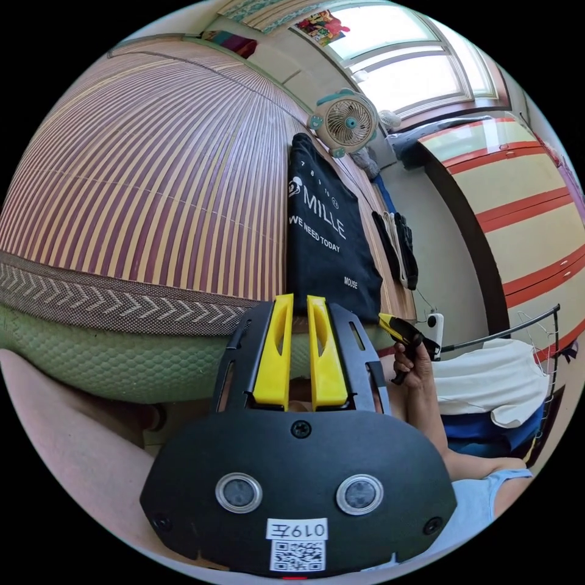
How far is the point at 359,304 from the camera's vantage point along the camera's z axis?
0.371 m

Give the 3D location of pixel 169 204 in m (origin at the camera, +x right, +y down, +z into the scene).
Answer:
(-0.124, -0.093, 0.128)

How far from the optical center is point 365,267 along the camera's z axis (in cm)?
46.0

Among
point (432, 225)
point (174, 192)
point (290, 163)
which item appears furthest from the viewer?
point (432, 225)

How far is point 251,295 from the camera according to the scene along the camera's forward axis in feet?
0.631

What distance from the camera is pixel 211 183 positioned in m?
0.167

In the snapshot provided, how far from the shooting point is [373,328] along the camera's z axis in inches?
18.47

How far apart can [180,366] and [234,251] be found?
13.2 centimetres

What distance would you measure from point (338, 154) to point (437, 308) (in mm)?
1713

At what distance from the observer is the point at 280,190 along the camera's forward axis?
10.58 inches

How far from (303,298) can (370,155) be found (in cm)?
229.1

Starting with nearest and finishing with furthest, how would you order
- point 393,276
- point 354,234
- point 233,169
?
1. point 233,169
2. point 354,234
3. point 393,276

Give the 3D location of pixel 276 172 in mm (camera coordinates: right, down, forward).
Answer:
(-35, -234, 270)

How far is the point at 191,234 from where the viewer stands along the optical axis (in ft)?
0.477

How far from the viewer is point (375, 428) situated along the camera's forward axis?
0.044 metres

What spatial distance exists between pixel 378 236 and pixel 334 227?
0.648 m

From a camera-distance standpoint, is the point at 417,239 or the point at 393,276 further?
the point at 417,239

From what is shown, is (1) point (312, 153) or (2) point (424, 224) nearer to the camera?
(1) point (312, 153)

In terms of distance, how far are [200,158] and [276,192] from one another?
0.444 feet

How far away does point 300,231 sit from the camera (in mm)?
262

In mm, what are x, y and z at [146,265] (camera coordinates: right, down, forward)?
(-123, -27, 110)

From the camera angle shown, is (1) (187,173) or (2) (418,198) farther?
(2) (418,198)

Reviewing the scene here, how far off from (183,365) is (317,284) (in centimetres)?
21.5
